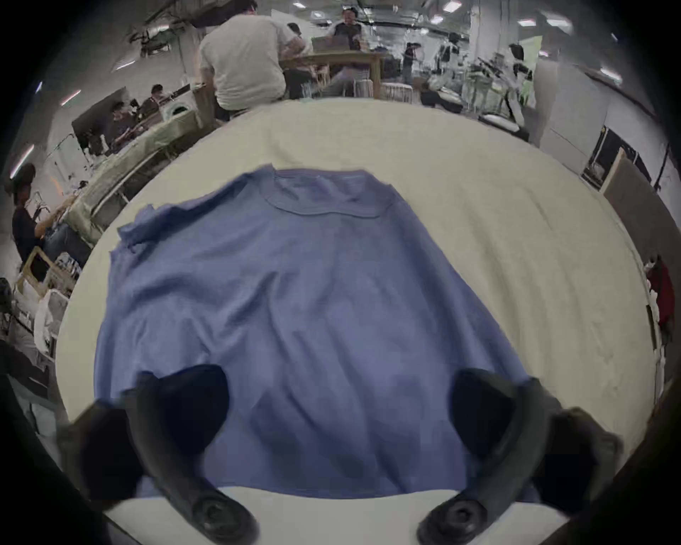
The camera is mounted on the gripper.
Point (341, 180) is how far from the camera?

22.9 cm

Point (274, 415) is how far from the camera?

9.8 cm

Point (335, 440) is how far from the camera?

9.0 cm

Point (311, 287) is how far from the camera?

14.8 cm

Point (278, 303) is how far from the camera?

14.2 cm

